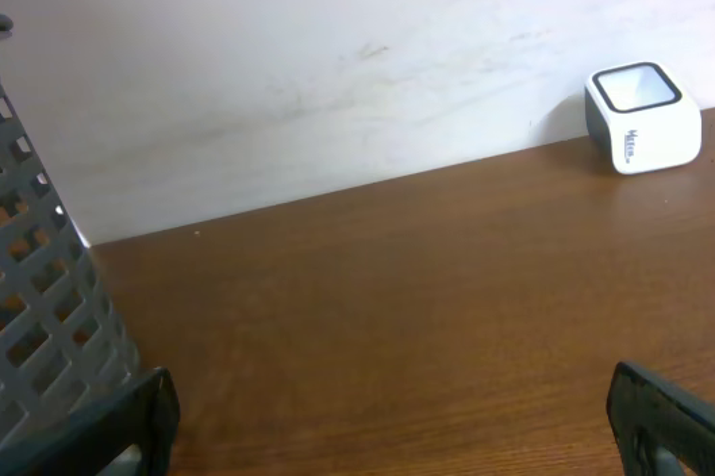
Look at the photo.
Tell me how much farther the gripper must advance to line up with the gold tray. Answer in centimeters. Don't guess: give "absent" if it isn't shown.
absent
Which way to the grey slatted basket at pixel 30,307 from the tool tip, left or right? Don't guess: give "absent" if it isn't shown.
Easy: left.
